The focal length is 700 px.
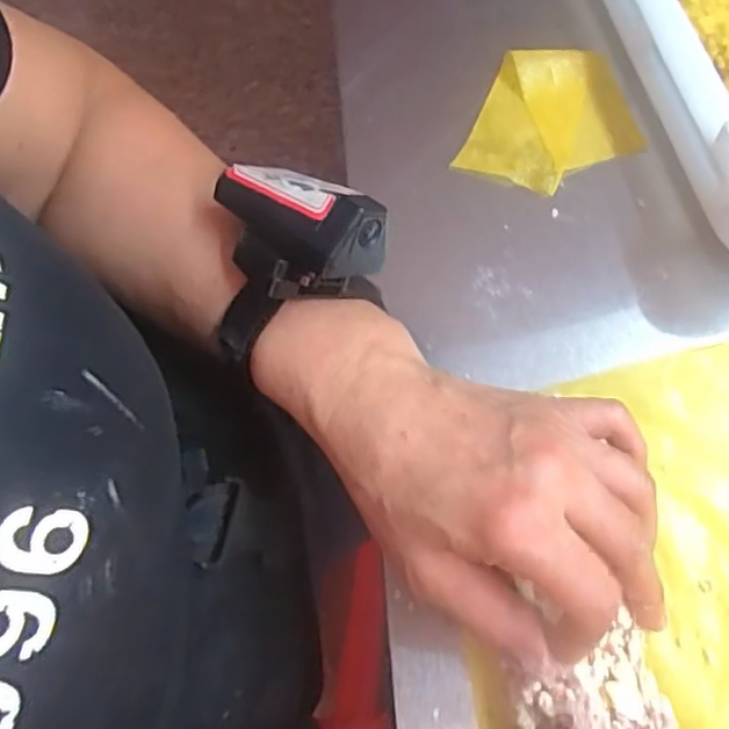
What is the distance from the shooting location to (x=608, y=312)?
343 mm

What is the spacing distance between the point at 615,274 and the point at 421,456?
0.508 feet

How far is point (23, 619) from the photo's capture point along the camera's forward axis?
20.2 cm

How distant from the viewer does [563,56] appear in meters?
0.388

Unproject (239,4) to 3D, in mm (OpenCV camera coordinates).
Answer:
(-258, -802, 1529)

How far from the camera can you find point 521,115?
385 millimetres

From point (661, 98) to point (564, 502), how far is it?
0.762 ft

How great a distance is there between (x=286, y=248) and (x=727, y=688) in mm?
247

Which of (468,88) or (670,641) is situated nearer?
(670,641)

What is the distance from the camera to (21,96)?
0.980 feet

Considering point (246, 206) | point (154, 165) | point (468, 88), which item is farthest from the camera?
point (468, 88)

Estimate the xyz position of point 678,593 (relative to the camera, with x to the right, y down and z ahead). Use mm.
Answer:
(138, 97, 295)

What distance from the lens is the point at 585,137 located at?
37.2cm

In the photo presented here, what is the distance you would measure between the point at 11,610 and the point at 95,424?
1.81 inches

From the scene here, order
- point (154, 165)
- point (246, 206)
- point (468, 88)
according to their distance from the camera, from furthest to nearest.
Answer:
point (468, 88) → point (154, 165) → point (246, 206)

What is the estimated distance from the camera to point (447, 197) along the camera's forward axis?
1.245 ft

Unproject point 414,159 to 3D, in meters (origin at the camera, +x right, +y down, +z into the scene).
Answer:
(0.032, -0.118, 0.387)

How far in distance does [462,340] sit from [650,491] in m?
0.126

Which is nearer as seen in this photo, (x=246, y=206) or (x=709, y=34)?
(x=246, y=206)

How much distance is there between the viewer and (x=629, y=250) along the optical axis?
1.131 feet

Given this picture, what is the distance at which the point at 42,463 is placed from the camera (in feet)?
0.672

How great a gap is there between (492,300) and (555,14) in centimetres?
21.1
